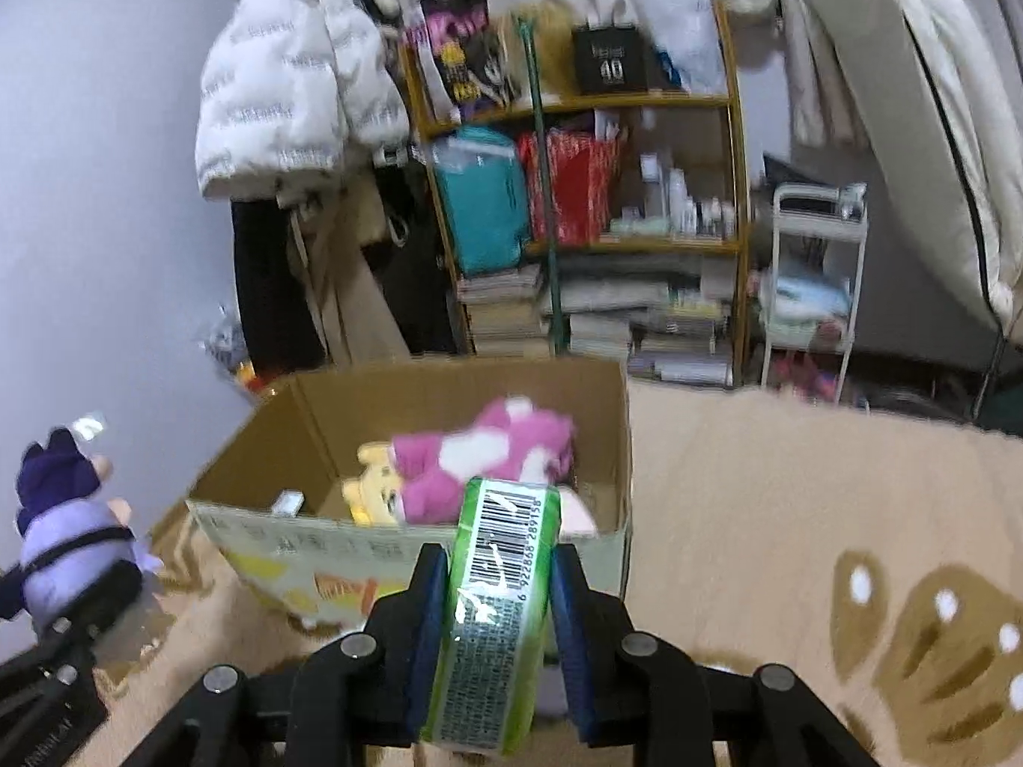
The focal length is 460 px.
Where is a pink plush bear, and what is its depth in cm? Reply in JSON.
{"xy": [514, 441], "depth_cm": 28.5}
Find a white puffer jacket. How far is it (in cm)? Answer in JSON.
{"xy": [297, 90], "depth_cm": 59.8}
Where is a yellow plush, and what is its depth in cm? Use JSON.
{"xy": [368, 495], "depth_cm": 30.8}
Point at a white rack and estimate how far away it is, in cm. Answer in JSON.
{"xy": [851, 228], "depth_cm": 57.6}
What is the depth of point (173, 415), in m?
1.008
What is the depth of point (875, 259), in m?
0.874
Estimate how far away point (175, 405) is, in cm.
101.0
